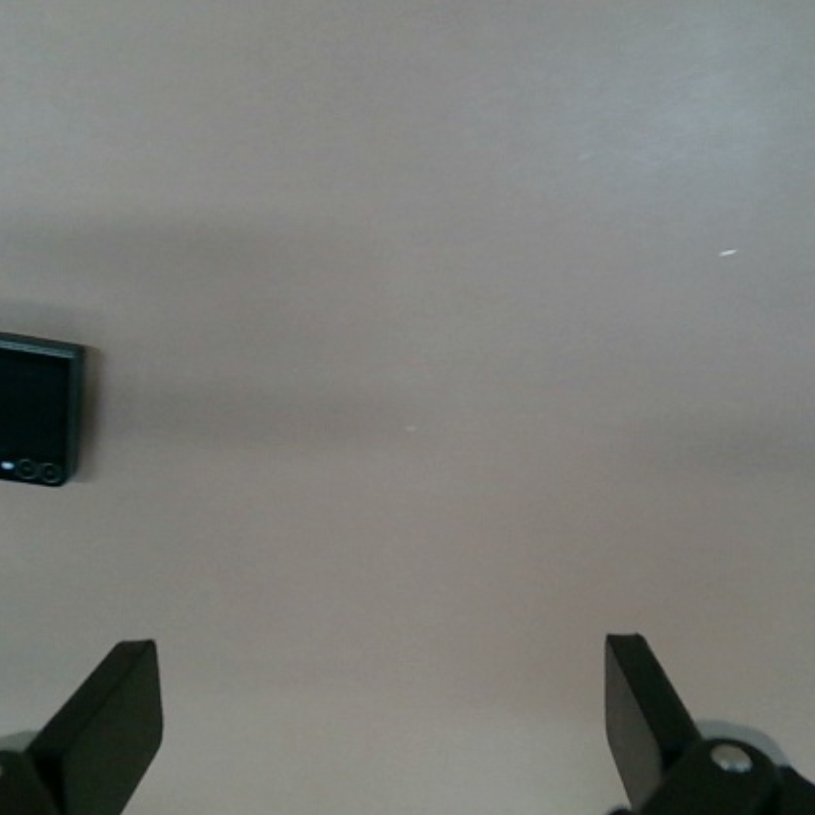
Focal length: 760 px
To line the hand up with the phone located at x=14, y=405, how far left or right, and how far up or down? 217 mm to the left, 14 mm up.
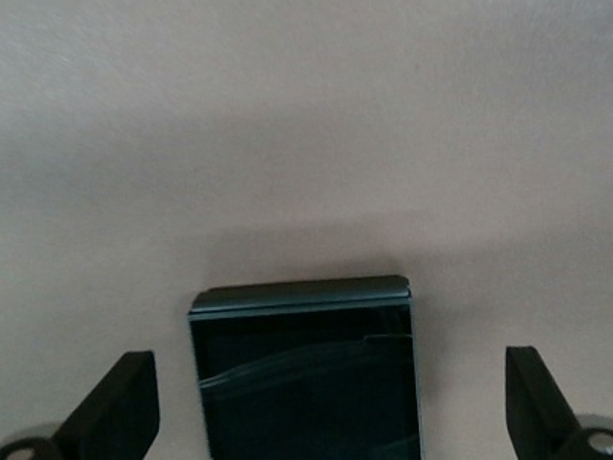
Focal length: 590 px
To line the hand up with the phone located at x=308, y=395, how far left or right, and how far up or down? 8 mm to the left, 19 mm down.
